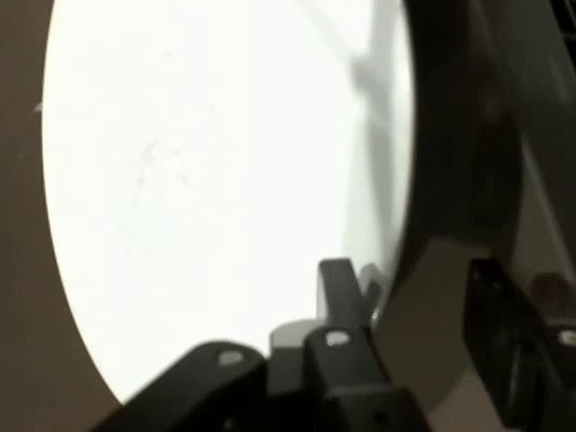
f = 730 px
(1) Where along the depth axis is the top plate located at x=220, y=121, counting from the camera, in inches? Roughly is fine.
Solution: ~9in
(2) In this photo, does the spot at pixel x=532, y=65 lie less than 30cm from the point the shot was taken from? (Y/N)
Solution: Y
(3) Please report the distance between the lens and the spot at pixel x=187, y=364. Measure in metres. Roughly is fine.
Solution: ~0.12m
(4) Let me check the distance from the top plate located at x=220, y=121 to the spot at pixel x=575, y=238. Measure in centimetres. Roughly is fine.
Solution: ~11cm
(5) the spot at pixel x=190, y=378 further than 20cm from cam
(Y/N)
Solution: N
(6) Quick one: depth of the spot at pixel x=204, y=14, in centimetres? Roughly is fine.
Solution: ~24cm
